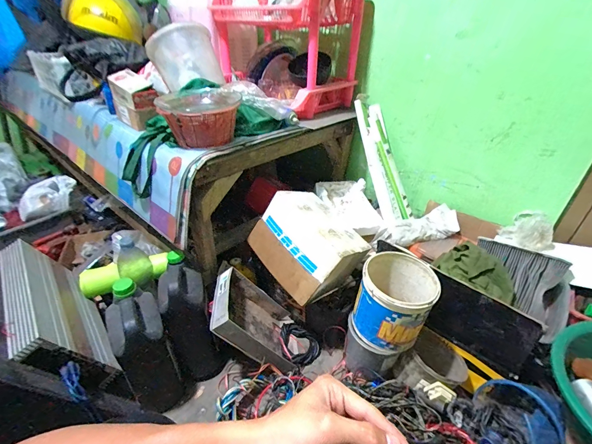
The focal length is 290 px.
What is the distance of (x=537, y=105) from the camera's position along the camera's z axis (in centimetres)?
78.9

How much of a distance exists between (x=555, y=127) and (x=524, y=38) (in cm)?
24.5

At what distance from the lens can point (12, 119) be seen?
142.3 cm

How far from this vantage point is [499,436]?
695 millimetres

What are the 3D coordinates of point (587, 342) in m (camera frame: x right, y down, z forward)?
(0.633, 0.262, 0.640)

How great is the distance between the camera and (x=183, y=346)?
0.805 metres

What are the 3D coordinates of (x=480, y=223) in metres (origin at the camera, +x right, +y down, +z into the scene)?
(0.621, 0.005, 0.993)

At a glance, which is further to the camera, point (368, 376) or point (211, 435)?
point (368, 376)

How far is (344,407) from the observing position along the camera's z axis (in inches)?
10.38

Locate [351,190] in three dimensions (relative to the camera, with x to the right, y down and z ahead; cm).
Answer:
(21.7, -12.4, 115.3)

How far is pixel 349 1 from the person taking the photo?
912 mm

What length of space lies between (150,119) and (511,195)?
1129 mm

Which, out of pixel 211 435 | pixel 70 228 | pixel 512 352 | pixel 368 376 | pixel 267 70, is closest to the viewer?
pixel 211 435

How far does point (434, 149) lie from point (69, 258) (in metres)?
1.495

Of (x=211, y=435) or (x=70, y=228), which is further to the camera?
(x=70, y=228)

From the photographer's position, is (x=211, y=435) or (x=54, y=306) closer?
(x=211, y=435)

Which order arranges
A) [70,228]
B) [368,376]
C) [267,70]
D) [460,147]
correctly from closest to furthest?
[368,376] < [460,147] < [267,70] < [70,228]

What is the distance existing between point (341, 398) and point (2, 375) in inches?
24.03

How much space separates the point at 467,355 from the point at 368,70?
95.8cm

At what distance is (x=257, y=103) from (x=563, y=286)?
36.53 inches

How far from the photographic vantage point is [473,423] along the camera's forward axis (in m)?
0.725

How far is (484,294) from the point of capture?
0.721 metres

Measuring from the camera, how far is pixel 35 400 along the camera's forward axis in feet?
1.814
